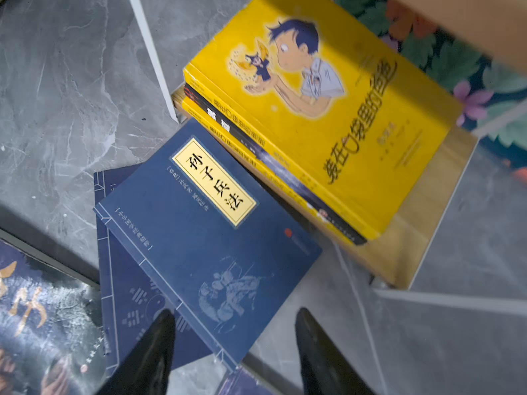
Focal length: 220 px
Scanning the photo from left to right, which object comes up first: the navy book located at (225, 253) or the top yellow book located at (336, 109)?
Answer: the navy book
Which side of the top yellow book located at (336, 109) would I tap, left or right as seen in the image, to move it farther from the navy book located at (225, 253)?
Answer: left
